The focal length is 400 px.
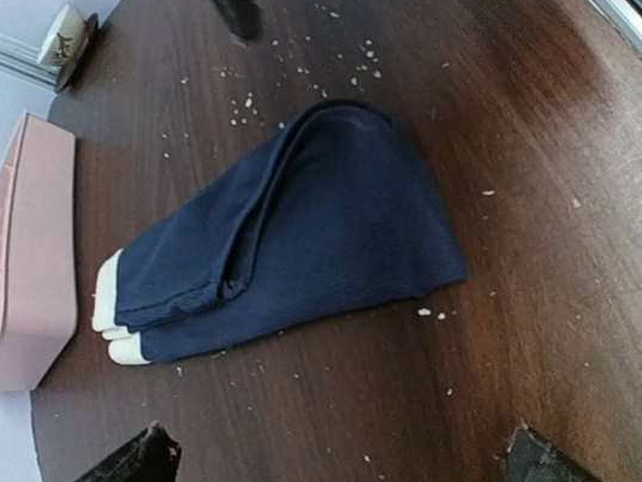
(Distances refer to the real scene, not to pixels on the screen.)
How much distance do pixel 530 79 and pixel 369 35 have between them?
0.091 metres

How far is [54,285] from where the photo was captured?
334 mm

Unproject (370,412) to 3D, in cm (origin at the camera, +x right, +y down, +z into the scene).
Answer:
(2.0, 7.0, 15.4)

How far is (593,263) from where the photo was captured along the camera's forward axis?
115 millimetres

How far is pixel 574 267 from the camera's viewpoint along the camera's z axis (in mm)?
119

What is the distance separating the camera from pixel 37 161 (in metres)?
0.385

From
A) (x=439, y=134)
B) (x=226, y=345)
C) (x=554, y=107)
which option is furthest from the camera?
(x=226, y=345)

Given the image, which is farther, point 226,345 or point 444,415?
point 226,345

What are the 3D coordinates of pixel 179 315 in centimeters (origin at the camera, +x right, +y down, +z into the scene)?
(-7.8, 4.1, 21.2)

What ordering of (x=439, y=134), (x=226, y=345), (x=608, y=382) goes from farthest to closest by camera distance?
1. (x=226, y=345)
2. (x=439, y=134)
3. (x=608, y=382)

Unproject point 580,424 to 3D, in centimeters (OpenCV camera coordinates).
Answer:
(8.6, 6.1, 10.6)

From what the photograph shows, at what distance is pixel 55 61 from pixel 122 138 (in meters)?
0.398

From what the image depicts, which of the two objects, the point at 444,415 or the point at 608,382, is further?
the point at 444,415

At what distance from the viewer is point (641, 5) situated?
0.369 feet

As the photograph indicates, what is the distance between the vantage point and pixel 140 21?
431 mm

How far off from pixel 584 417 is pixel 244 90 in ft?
0.824

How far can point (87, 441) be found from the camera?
30.6 cm

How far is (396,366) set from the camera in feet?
0.497

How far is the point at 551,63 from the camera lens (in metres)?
0.135

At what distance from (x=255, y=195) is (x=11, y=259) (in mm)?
283

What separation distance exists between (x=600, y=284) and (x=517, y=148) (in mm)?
59

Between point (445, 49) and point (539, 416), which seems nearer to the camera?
point (539, 416)

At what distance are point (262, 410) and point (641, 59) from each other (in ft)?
0.753
